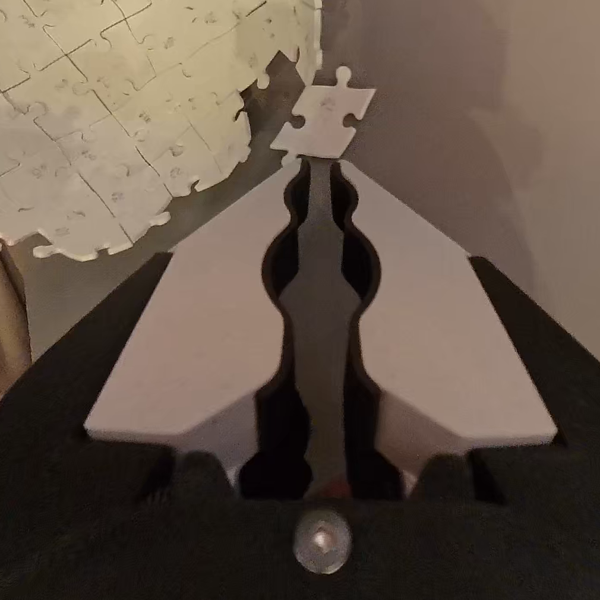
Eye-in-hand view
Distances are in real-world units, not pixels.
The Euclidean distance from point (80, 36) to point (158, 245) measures 8.4 cm.
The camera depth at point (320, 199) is 17.0 cm.
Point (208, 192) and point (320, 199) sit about 4.8 cm from each other.
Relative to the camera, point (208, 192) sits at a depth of 18.8 cm.
